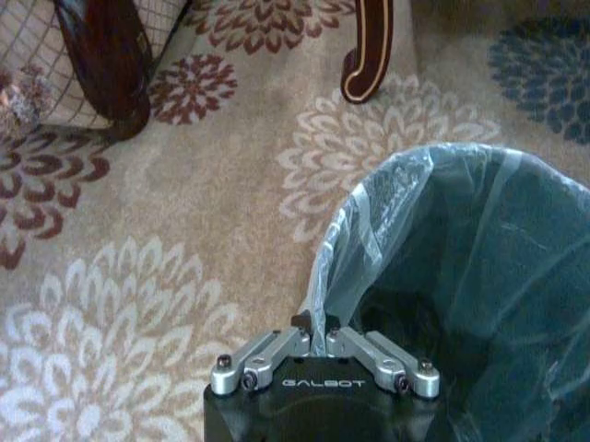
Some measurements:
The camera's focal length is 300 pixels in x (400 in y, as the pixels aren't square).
Looking at point column 24, row 210 and point column 158, row 35, the camera sits closer to point column 24, row 210.
Measured in 3D, the distance from point column 24, row 210 to point column 207, row 204 is 349 mm.
The Euclidean distance from point column 375, row 41 to point column 552, row 40 measures 466 mm.
From the look of it, point column 491, row 51 is 704 mm from the camera.
When point column 300, row 113 and point column 207, row 204 are compared by distance to the camera, the closer is point column 207, row 204.
Measured point to point, point column 300, row 113 and point column 491, row 51 are 477 mm apart.
In terms of distance to the camera, between point column 375, row 41 and point column 552, row 40 the larger belongs to point column 552, row 40.
